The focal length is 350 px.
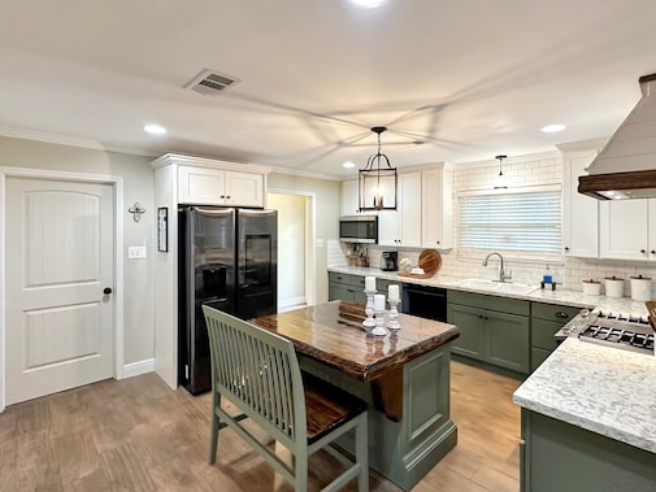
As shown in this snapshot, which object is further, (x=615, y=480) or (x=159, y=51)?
(x=159, y=51)

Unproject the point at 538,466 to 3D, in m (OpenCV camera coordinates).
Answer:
(0.88, 0.91, 1.49)

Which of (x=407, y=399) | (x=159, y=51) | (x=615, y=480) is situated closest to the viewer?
(x=615, y=480)

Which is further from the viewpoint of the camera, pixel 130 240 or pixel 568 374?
pixel 130 240

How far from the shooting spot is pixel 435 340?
223 centimetres

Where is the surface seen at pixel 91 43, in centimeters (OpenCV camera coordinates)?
(-104, -90, 156)

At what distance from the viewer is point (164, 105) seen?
2.38 metres

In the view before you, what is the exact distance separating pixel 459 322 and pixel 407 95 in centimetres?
278

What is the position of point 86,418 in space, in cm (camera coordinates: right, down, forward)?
(-197, 141, 306)

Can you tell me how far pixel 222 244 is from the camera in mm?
3602

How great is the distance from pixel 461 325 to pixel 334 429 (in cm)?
250

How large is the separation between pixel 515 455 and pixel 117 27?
331 centimetres

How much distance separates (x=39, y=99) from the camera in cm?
230

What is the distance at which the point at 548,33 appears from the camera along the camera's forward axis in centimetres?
139

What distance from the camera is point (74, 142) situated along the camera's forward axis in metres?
3.32

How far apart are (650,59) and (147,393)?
172 inches

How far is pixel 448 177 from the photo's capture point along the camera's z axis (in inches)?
177

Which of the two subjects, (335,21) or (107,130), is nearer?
(335,21)

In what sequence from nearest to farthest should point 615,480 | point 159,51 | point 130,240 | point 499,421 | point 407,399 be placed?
point 615,480 < point 159,51 < point 407,399 < point 499,421 < point 130,240

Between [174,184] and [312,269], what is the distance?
2.61 m

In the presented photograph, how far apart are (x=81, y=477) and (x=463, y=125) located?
141 inches

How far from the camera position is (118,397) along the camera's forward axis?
340 cm

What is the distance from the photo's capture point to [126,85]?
2038 mm
